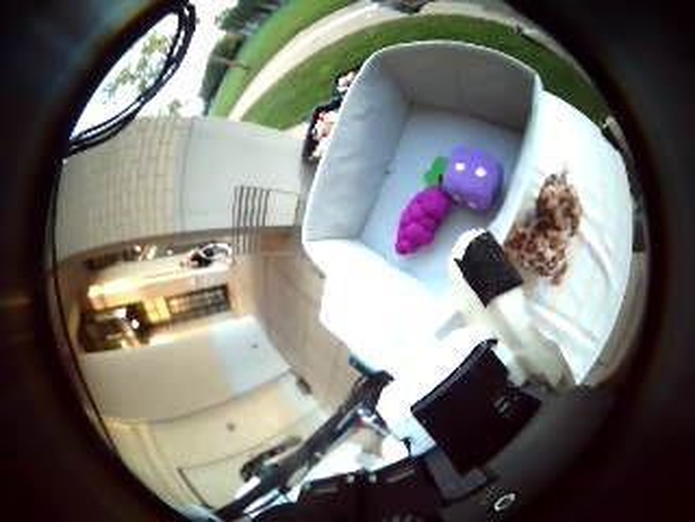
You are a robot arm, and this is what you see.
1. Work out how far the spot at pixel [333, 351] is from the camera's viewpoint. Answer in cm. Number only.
177.6
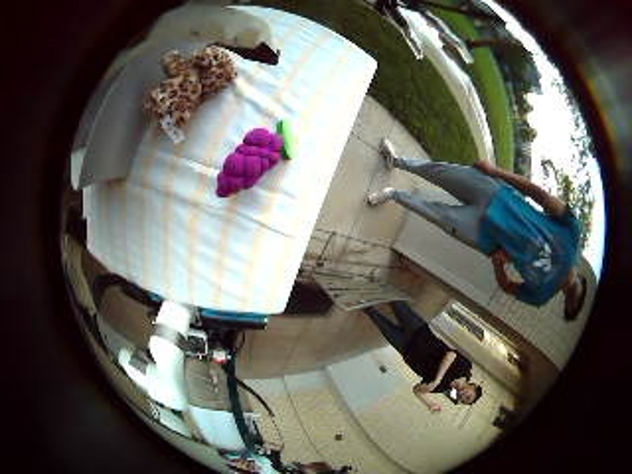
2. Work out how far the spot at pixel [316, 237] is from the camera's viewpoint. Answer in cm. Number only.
120.5
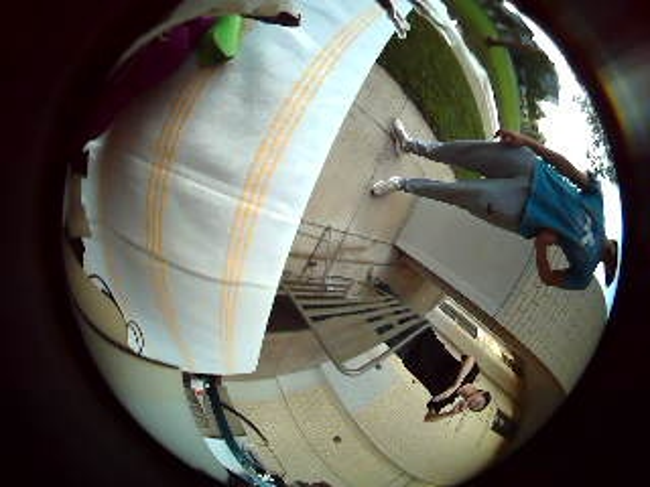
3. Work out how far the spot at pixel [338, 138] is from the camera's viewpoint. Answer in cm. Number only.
84.3
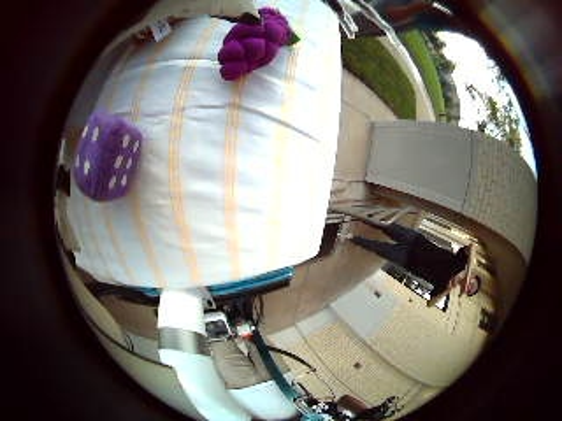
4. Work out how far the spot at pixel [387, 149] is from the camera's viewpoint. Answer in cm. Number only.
127.5
